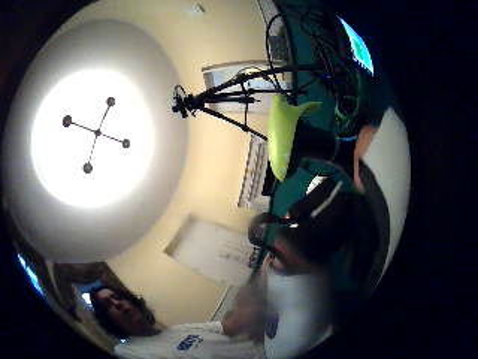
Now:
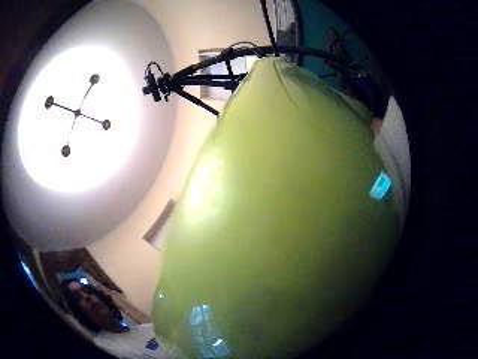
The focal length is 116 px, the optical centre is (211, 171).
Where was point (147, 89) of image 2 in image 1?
[175, 107]
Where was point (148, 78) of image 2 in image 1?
[176, 98]
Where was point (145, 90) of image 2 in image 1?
[174, 109]
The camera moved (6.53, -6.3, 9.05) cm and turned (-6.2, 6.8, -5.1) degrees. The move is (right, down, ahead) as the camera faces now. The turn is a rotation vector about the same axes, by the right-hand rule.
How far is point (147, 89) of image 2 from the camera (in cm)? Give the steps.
Match in image 1: (175, 107)
Lens distortion: too large to triangulate
Estimated depth ≈ 38.9 cm
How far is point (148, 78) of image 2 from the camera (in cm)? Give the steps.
Match in image 1: (176, 98)
Lens distortion: too large to triangulate
Estimated depth ≈ 35.3 cm
